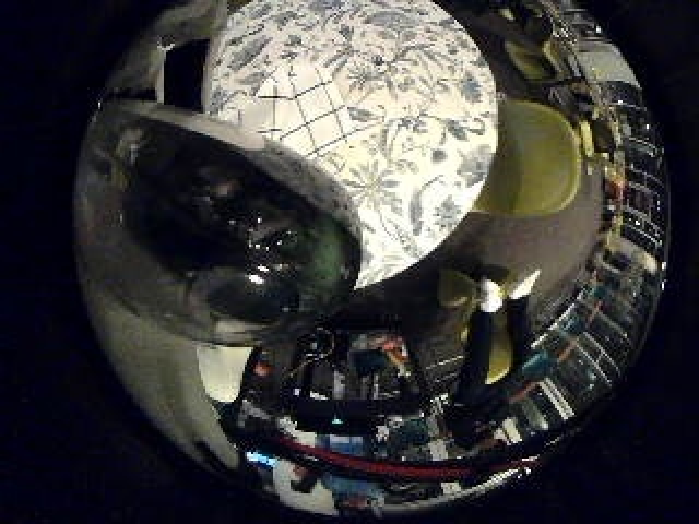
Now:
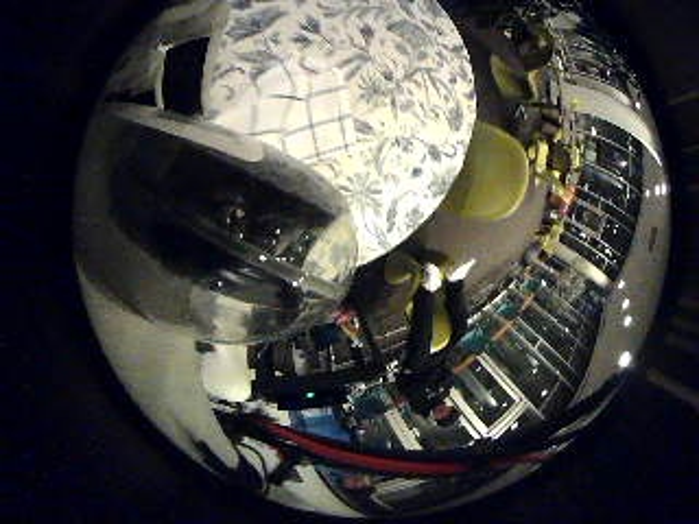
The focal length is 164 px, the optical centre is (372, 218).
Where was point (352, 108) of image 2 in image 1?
[345, 98]
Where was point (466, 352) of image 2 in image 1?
[527, 379]
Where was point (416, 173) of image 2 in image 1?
[437, 157]
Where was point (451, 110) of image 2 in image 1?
[461, 80]
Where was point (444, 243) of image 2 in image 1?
[503, 255]
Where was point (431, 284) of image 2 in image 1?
[489, 305]
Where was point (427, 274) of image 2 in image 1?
[484, 292]
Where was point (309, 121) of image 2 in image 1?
[302, 118]
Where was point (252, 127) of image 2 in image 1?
[241, 129]
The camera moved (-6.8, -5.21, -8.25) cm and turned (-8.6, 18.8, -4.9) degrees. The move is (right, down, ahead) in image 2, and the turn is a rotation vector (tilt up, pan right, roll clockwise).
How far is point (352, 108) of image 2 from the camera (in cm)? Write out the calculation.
In image 1: (345, 98)
Lens distortion: too large to triangulate
Estimated depth ≈ 28.5 cm
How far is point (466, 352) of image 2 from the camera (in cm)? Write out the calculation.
In image 1: (527, 379)
Lens distortion: too large to triangulate
Estimated depth ≈ 184.5 cm
